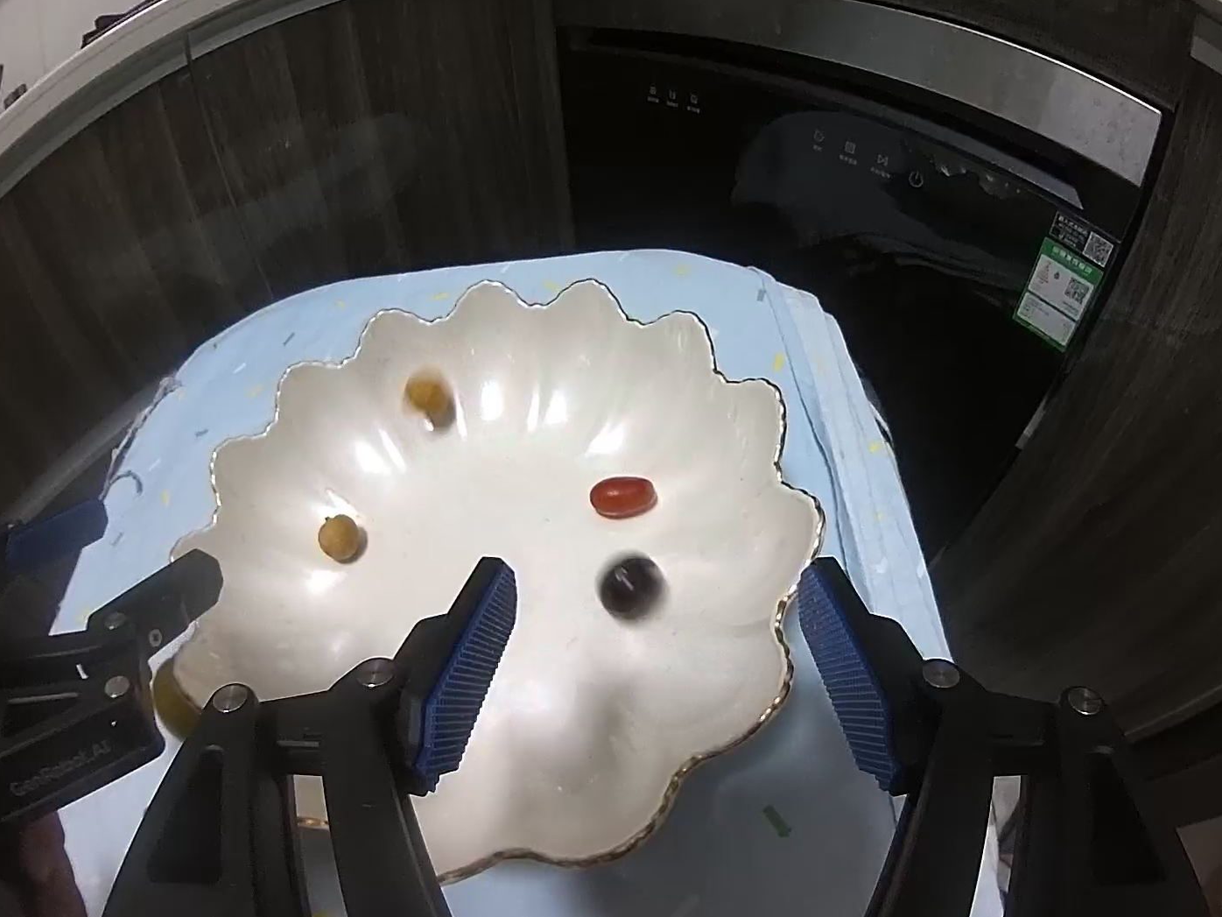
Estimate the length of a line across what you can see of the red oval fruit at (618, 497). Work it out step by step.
Real size ≈ 3.2 cm
Opposite edges: (590, 500), (657, 494)
Apparent size = √((657 - 590)² + (500 - 494)²) = 67 px
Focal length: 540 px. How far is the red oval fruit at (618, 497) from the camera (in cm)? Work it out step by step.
Distance from the camera = focal length · real size / apparent size = 540 · 3.2 / 67 = 25.8 cm
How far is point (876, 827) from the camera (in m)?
0.154
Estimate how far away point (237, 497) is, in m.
0.215
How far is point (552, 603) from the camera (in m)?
0.229
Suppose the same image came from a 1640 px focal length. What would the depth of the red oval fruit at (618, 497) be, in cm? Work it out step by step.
Distance from the camera = focal length · real size / apparent size = 1640 · 3.2 / 67 = 78.3 cm
